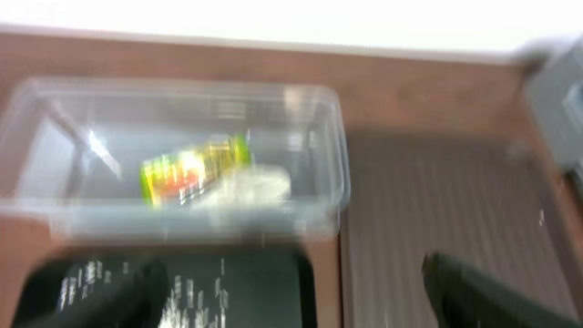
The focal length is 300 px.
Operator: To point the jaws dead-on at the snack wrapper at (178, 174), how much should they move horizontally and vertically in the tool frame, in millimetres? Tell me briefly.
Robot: Move 138mm to the left and 94mm down.
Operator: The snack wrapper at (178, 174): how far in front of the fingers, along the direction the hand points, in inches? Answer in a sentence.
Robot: The axial distance from the jaws to the snack wrapper at (178, 174) is 9.5in.
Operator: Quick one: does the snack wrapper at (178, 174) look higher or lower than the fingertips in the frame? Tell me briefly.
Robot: In the frame, the snack wrapper at (178, 174) appears higher than the fingertips.
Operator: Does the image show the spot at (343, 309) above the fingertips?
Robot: No.
